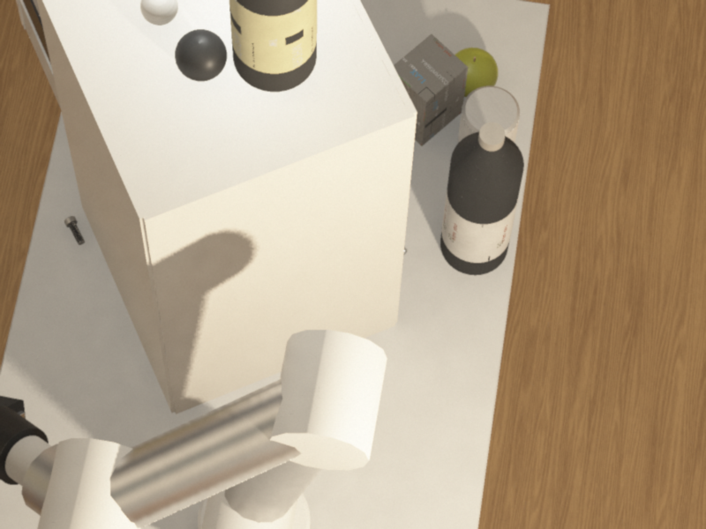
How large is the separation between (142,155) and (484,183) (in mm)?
511

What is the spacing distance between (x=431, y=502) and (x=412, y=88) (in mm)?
524

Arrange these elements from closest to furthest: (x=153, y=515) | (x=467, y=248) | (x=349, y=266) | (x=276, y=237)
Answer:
(x=153, y=515) → (x=276, y=237) → (x=349, y=266) → (x=467, y=248)

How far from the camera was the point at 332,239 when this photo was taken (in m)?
2.483

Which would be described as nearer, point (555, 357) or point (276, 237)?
point (276, 237)

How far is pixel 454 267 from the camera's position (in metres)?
2.841

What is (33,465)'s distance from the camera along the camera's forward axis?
229.1 cm

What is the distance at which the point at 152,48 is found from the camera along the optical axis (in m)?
2.318

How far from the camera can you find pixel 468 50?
291.1 centimetres

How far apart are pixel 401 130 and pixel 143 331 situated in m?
0.544

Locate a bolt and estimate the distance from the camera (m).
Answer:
(74, 229), 2.846 m

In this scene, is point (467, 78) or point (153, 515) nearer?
point (153, 515)

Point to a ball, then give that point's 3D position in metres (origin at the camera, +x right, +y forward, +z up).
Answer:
(200, 55), at (-0.155, 2.258, 0.213)

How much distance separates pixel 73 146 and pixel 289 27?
1.801 feet

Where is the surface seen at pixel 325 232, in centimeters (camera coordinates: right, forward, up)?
(-3.1, 245.7, 3.6)

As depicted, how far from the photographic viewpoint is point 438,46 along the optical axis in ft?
9.304

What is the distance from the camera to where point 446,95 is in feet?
9.321

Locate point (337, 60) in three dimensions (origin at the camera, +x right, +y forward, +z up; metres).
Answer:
(-0.016, 2.316, 0.213)

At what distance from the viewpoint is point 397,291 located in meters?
2.710
